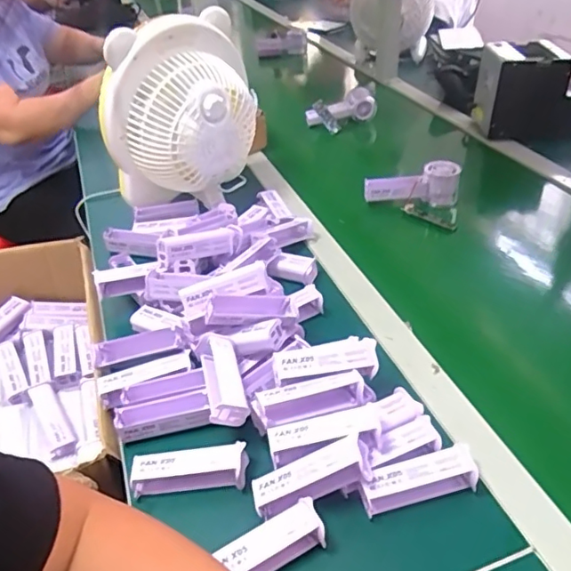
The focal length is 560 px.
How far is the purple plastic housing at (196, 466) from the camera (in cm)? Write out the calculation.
Opposite edges: (130, 474), (248, 465)
Actual span ≈ 10.7 cm
Span in the image = √((248 − 130)² + (474 − 465)²) = 118 px
Distance from the camera = focal length × actual span / span in the image = 560 × 10.7 / 118 = 50.8 cm
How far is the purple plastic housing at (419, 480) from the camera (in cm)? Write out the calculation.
Opposite edges: (360, 494), (476, 464)
Actual span ≈ 10.3 cm
Span in the image = √((476 − 360)² + (494 − 464)²) = 120 px
Distance from the camera = focal length × actual span / span in the image = 560 × 10.3 / 120 = 48.1 cm
